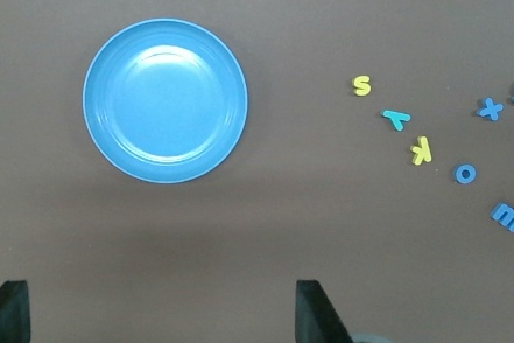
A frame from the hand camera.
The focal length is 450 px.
Is the tool tip left of the blue plate seen at (163, 91)? Write 1 for yes and 0 for no.
0
